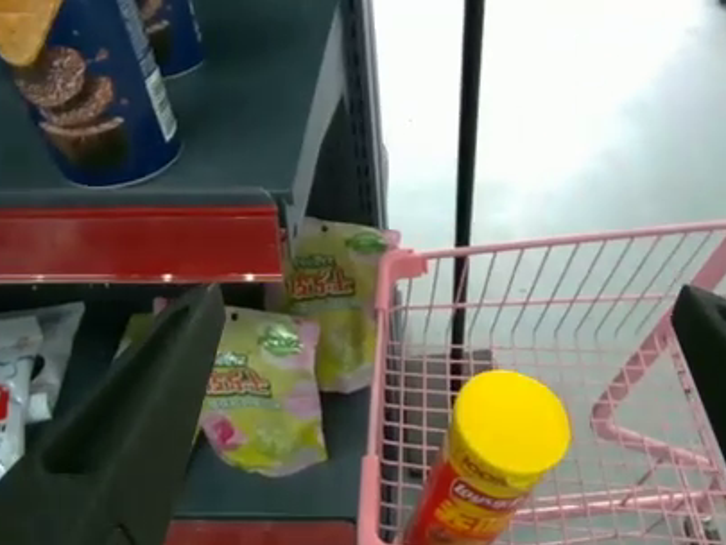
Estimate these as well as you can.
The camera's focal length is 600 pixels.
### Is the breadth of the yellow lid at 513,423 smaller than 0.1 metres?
yep

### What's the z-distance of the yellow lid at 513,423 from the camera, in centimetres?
Measured from the camera, the yellow lid at 513,423 is 34.5 centimetres away.

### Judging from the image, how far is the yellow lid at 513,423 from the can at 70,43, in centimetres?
The estimated distance from the can at 70,43 to the yellow lid at 513,423 is 29.0 centimetres.

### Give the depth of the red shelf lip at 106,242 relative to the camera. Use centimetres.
In this image, the depth of the red shelf lip at 106,242 is roughly 32.2 centimetres.

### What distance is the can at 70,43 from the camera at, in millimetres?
The camera is separated from the can at 70,43 by 265 millimetres.

